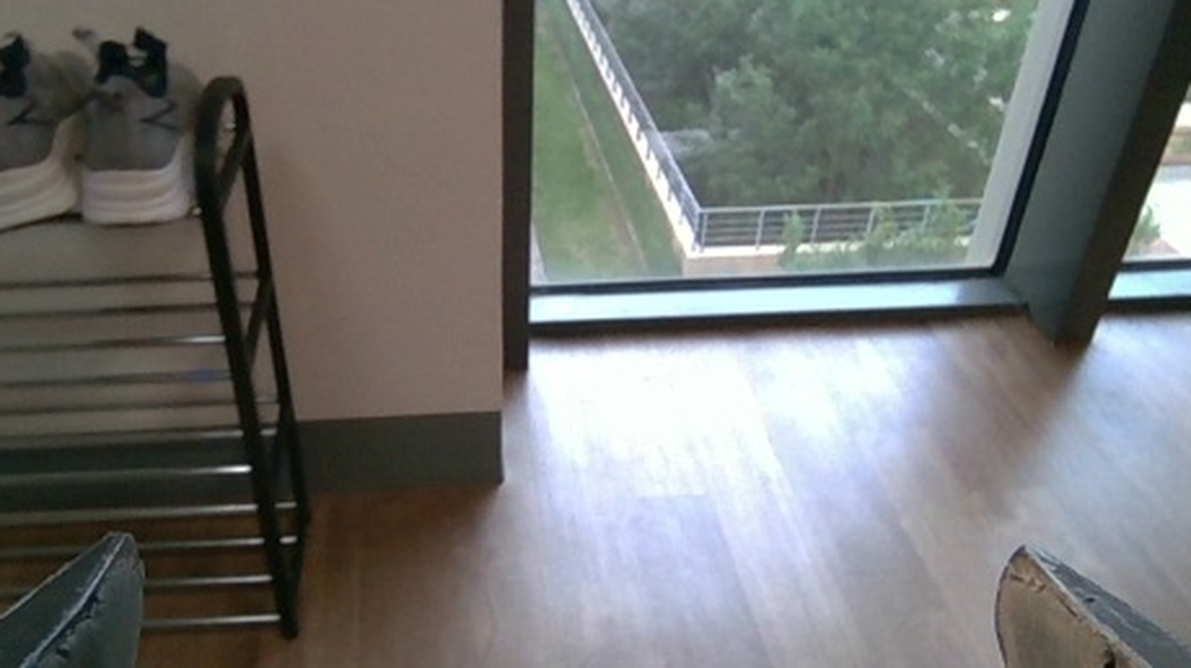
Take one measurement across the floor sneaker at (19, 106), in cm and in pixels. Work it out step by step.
Real span ~ 14.3 cm
Edges: (3, 44), (49, 216)
Apparent span = sqrt((49 - 3)**2 + (216 - 44)**2) = 178 px
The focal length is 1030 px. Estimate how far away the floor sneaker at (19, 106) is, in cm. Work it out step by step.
Depth = focal length * real span / apparent span = 1030 * 14.3 / 178 = 82.7 cm
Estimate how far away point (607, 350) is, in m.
1.49
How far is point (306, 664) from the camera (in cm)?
101.0
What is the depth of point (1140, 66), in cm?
134.0
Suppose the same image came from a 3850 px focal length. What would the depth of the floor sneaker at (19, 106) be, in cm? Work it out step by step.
Depth = focal length * real span / apparent span = 3850 * 14.3 / 178 = 309.3 cm
